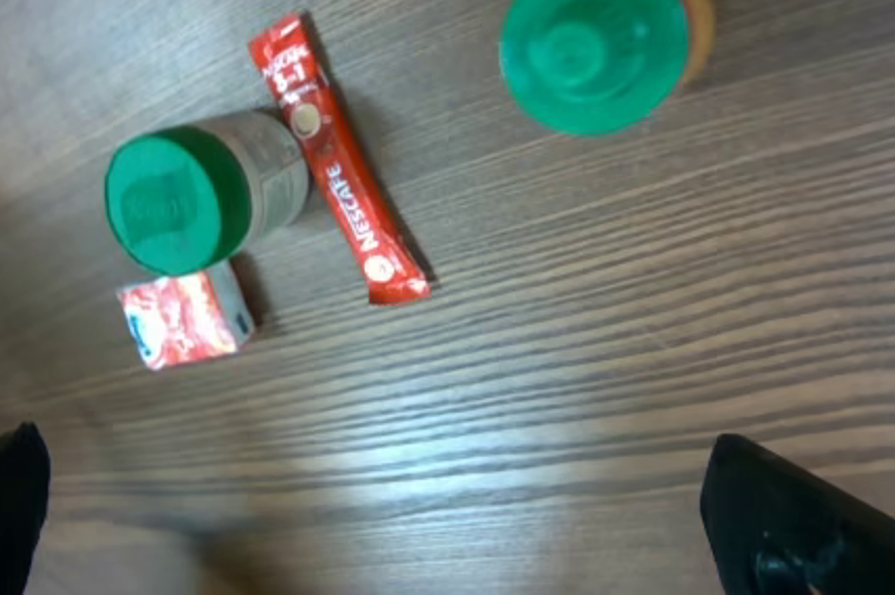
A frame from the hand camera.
Which of the orange bottle at (x=602, y=40) or the green-lidded jar could the wrist camera touch with a shorter straight move?
Answer: The orange bottle
Dragging the green-lidded jar to the left in the image: toward the centre or away from the centre?
Answer: Away from the centre
After turning this image a quarter turn counterclockwise, is the orange bottle at (x=602, y=40) above or below the small packet at (x=183, y=321)?
Answer: Above
Turned upside down, would this picture show the orange bottle at (x=602, y=40) on the gripper's left?
Answer: Yes
A robot reported the green-lidded jar as the more distant object compared with the orange bottle at (x=602, y=40). Was that report accurate?
Answer: Yes
If you stood in front of the camera looking at it, would the green-lidded jar be on your left?
Answer: No
